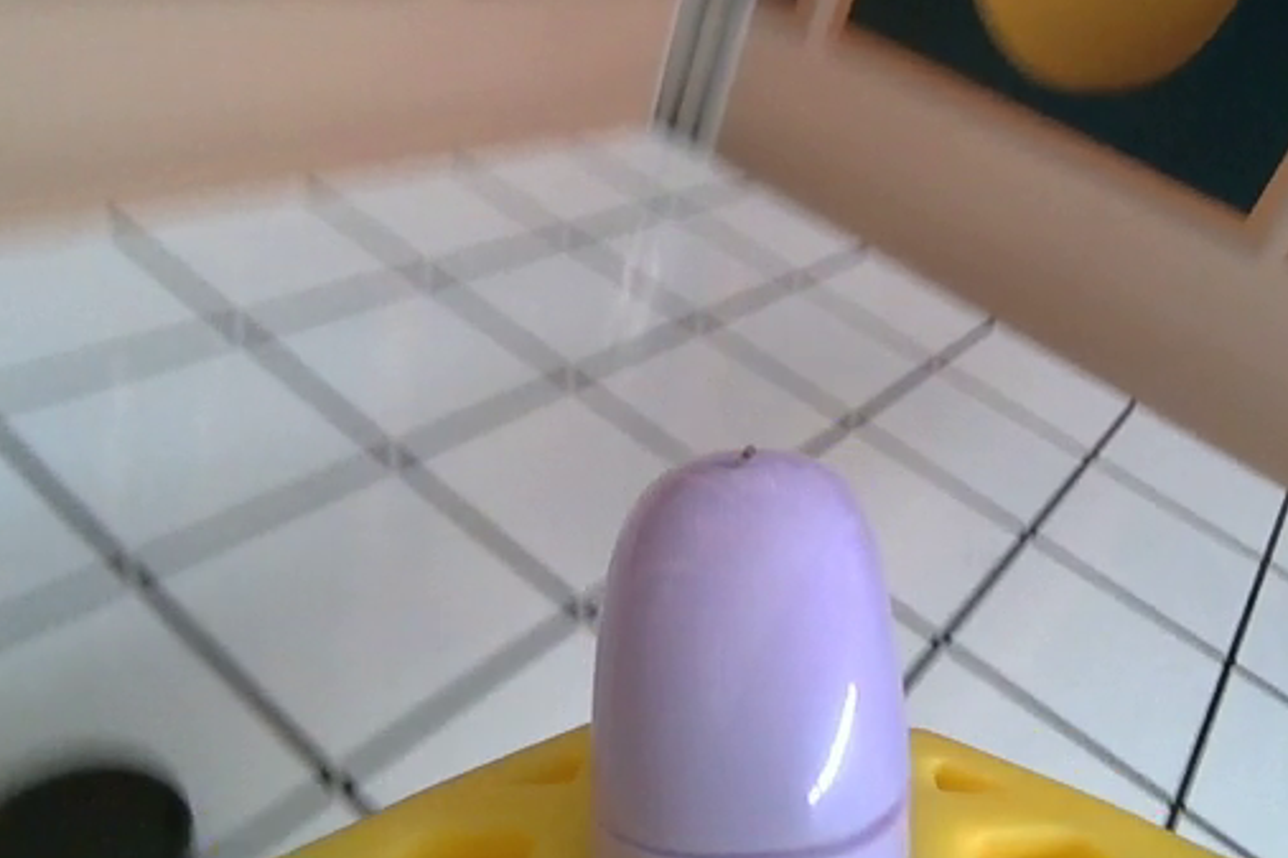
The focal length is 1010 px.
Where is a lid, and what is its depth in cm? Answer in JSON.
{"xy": [752, 719], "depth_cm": 5.9}
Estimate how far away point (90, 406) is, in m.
0.361
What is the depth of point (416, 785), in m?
0.282
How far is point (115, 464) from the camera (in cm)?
34.2
